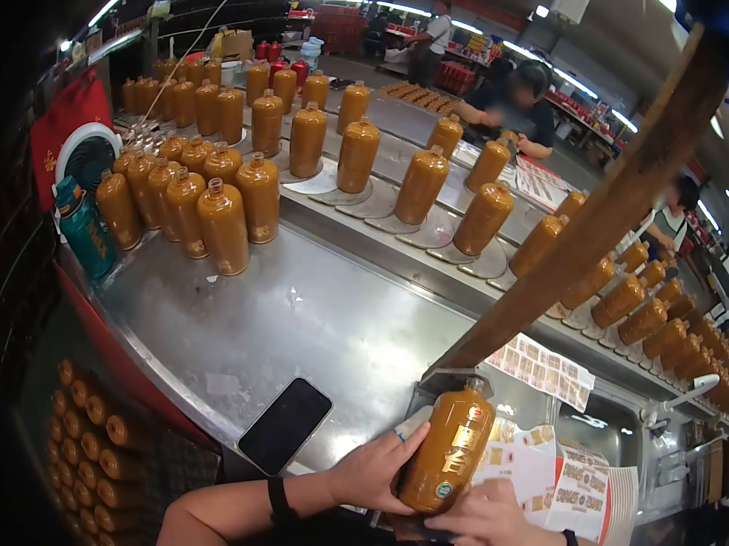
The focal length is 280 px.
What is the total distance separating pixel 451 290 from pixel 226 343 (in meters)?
0.473

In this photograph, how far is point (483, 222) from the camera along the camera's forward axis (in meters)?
0.543

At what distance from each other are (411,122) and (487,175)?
54.2 centimetres

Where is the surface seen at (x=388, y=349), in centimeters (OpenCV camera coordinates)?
(3.9, 13.2, 47.2)

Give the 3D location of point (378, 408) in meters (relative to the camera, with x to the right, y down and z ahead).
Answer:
(0.016, 0.211, 0.403)

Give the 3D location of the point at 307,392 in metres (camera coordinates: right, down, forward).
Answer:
(-0.091, 0.177, 0.391)

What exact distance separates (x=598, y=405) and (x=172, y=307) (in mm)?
994

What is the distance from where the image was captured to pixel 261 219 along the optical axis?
513mm

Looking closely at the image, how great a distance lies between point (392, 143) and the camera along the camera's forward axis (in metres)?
0.857

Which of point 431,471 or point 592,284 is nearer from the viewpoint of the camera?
point 431,471

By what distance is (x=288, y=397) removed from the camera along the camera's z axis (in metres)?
0.376

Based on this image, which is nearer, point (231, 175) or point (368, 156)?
point (231, 175)

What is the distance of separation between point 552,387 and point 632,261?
589 mm

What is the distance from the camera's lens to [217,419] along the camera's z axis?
1.106ft

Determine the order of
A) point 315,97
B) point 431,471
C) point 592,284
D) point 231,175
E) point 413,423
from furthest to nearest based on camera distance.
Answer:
point 315,97 > point 592,284 > point 231,175 > point 413,423 > point 431,471

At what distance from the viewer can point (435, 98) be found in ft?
6.410

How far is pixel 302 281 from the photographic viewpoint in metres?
0.525

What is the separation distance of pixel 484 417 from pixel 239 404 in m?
0.346

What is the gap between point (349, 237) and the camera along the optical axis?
59.0 cm

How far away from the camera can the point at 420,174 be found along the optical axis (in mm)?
550

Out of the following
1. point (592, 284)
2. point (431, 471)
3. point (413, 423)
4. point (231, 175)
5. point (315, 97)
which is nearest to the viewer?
point (431, 471)

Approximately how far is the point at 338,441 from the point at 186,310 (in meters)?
0.347

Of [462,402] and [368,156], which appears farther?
[368,156]
